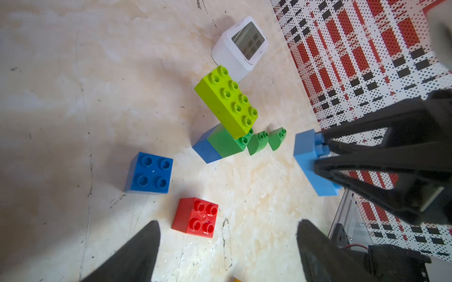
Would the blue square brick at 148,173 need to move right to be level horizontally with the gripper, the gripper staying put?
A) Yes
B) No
A
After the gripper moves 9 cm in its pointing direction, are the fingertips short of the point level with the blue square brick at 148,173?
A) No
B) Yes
A
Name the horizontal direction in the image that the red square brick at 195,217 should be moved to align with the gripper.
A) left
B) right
B
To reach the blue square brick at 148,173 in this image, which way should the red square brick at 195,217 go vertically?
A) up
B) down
A
